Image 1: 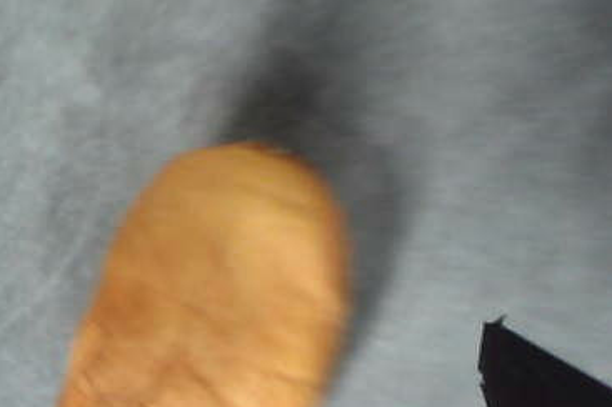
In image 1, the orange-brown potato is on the left.
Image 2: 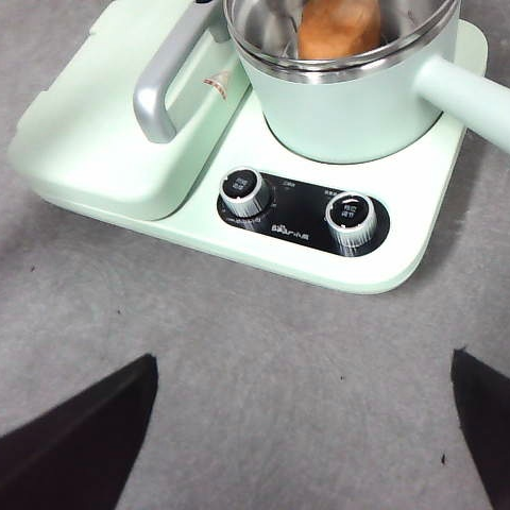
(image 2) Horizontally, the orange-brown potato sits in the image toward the right.
